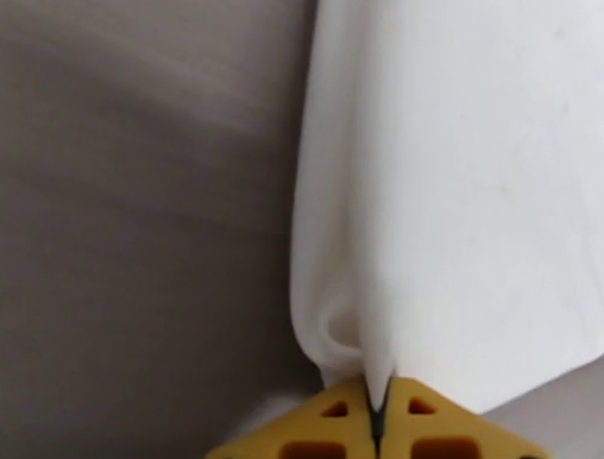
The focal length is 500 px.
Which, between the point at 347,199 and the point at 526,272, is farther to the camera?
the point at 526,272

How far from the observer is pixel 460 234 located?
0.129 metres

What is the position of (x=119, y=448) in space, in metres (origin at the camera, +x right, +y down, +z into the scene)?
(-0.035, 0.042, 0.082)

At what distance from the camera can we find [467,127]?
12.5cm

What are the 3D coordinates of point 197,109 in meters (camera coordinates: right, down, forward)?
(-0.019, -0.021, 0.086)

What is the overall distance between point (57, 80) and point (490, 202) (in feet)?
0.377

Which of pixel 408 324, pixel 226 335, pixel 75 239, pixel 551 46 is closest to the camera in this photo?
pixel 75 239

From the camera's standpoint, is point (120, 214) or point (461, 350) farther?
point (461, 350)

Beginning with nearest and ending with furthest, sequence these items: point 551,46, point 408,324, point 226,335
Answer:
point 226,335, point 408,324, point 551,46

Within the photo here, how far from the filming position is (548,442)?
0.230 m

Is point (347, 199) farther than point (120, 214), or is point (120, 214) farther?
point (347, 199)

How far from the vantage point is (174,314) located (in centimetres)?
8.7

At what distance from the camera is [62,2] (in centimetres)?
6.6

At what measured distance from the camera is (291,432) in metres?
0.075

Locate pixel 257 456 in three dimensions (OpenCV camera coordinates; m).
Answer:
(-0.007, 0.034, 0.069)

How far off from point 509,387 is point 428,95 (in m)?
0.111

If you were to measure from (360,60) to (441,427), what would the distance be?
74mm

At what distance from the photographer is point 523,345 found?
0.533ft

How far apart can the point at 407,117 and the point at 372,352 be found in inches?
2.11

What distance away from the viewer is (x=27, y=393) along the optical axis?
7.0 cm

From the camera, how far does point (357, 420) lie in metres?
0.078

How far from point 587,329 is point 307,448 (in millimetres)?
175
